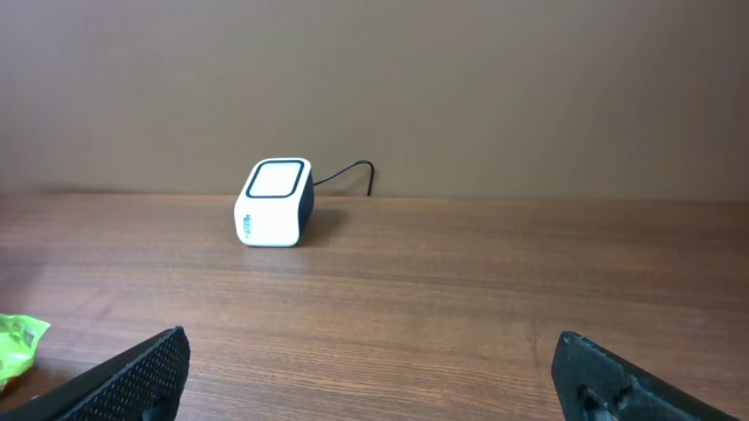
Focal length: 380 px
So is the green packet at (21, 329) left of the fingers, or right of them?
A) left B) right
A) left
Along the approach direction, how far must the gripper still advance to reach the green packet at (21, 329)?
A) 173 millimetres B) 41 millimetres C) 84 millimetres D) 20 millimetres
A) 173 millimetres
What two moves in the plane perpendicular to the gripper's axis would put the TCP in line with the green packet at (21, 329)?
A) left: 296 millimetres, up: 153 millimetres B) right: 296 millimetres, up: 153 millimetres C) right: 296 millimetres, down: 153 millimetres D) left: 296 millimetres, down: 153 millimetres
D) left: 296 millimetres, down: 153 millimetres
